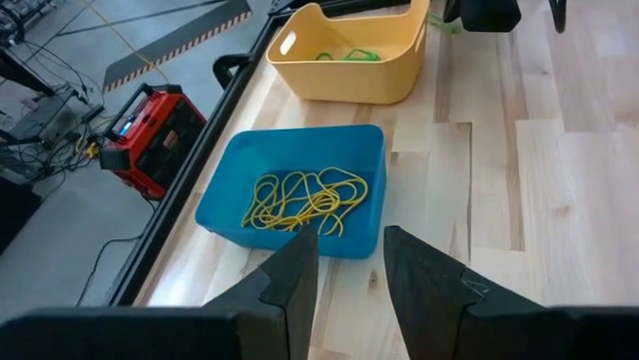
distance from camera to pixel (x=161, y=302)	36.7 centimetres
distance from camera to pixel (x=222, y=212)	36.2 centimetres
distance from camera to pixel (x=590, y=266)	25.7 centimetres
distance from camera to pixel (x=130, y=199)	186.0 centimetres
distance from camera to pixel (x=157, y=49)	295.4 centimetres
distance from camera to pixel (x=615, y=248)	25.8 centimetres
